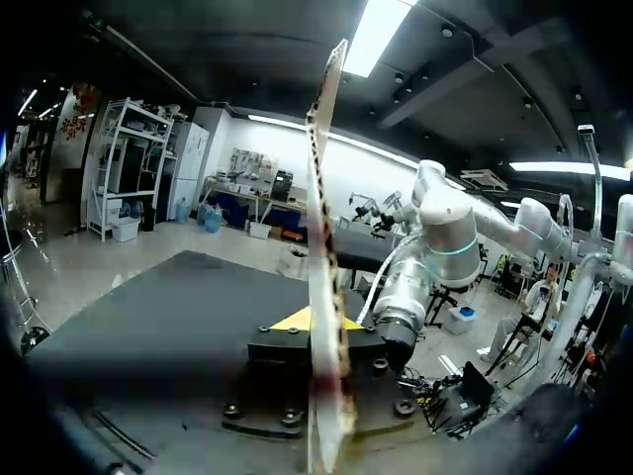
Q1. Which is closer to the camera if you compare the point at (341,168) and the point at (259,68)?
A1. the point at (259,68)

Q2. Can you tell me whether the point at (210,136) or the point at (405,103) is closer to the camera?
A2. the point at (405,103)

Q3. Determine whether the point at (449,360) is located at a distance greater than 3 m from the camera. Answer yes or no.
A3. no

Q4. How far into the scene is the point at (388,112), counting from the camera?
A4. 3.46 m

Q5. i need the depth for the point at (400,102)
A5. 2.91 m

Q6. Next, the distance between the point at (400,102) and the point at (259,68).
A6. 2.68 m

